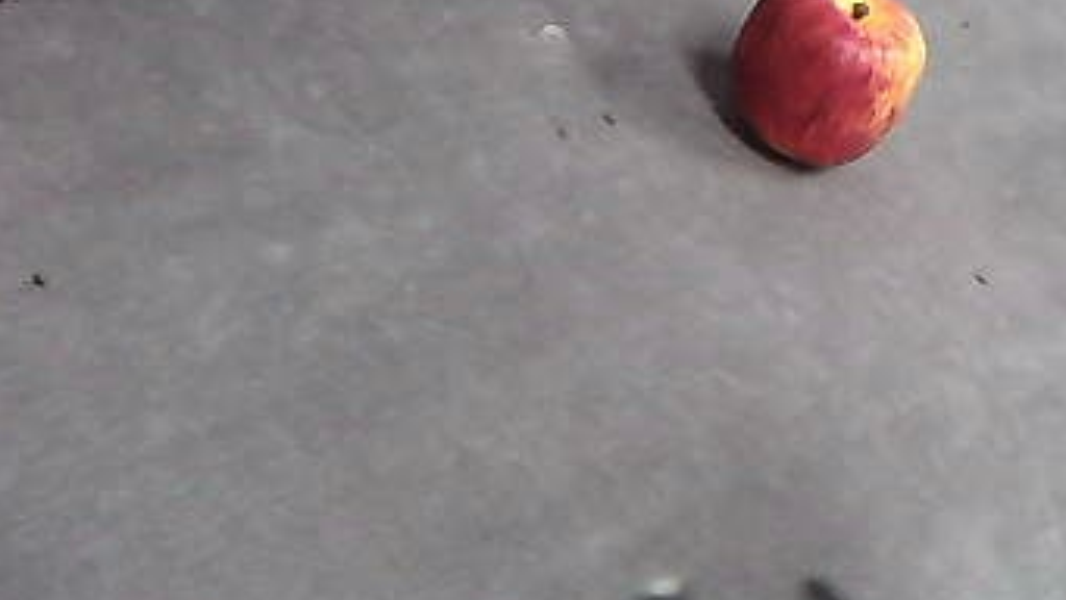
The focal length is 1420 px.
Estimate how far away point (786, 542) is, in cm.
44.5
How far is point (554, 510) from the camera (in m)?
0.413
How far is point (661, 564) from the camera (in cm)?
41.8
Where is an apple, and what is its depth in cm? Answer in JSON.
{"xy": [826, 51], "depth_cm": 53.0}
